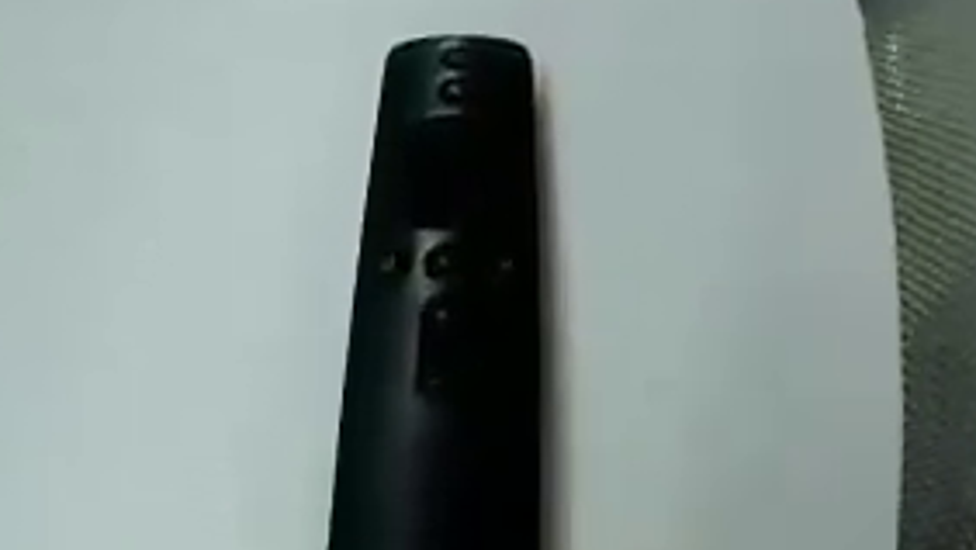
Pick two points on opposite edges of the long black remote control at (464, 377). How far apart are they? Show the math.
Real size ≈ 3.5 cm
Edges: (347, 377), (541, 377)
Size in pixels = 541 - 347 = 194 px
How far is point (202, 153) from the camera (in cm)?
18.5
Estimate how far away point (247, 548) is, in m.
0.138
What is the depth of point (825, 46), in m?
0.207
